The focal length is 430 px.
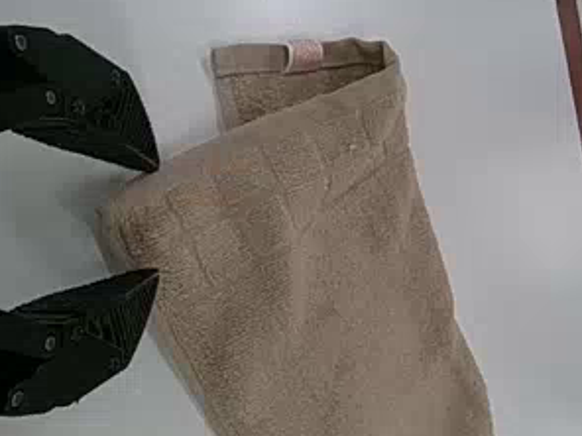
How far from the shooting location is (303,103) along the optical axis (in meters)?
0.274

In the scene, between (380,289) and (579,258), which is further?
(579,258)

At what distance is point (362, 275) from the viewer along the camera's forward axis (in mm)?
301

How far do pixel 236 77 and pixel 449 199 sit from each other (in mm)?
206

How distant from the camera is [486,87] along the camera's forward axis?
1.281ft

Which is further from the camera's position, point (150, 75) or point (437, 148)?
point (437, 148)

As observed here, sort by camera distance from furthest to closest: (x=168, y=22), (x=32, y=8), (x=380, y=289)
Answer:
(x=380, y=289), (x=168, y=22), (x=32, y=8)

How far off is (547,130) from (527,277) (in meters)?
0.160

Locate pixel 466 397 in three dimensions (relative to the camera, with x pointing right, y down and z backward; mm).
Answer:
(146, 149, -345)

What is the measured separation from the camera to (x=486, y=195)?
38.7 cm

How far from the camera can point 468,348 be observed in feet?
1.172

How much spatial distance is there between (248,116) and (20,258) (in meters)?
0.143

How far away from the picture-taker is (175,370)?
23.9 cm

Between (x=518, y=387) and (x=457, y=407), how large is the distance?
10.5 centimetres

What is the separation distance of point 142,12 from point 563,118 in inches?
17.56

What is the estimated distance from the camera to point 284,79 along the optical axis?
0.274 m

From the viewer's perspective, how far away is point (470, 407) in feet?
1.137

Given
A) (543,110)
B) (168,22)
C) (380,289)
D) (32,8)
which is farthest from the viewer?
(543,110)

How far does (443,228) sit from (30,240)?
29.1 cm

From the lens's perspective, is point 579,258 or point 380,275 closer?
point 380,275

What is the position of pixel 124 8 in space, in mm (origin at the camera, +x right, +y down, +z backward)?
(-87, -111, -227)

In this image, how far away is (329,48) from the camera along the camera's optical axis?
0.924ft

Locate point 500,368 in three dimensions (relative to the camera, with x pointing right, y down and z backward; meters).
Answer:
(0.196, 0.141, -0.388)
